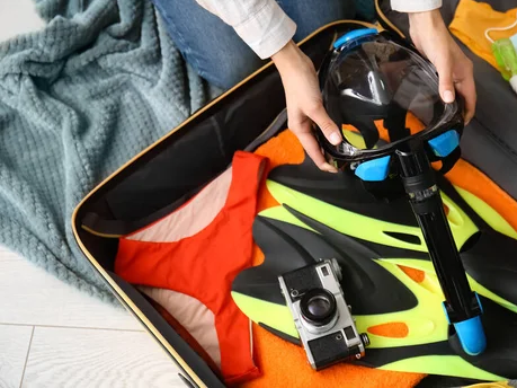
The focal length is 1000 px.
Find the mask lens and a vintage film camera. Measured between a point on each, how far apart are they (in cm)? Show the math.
Mask lens: pixel (381, 93), depth ≈ 118.8 cm
Vintage film camera: pixel (322, 314), depth ≈ 113.2 cm
Offset across the image ≈ 26.4 cm
Depth offset = 118.8 − 113.2 = 5.6 cm
Straight-line distance = √(offset across the image² + depth offset²) = √(26.4² + 5.6²) = 27.0 cm
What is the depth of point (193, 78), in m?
1.48
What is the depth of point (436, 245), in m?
1.08
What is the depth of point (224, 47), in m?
1.38
